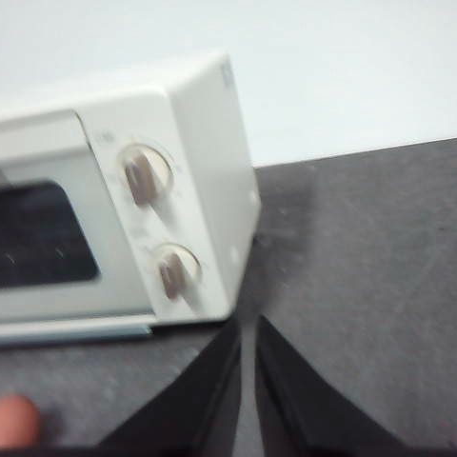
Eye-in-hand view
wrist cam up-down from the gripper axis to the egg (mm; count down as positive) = +149
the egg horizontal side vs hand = left
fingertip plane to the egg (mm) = 112
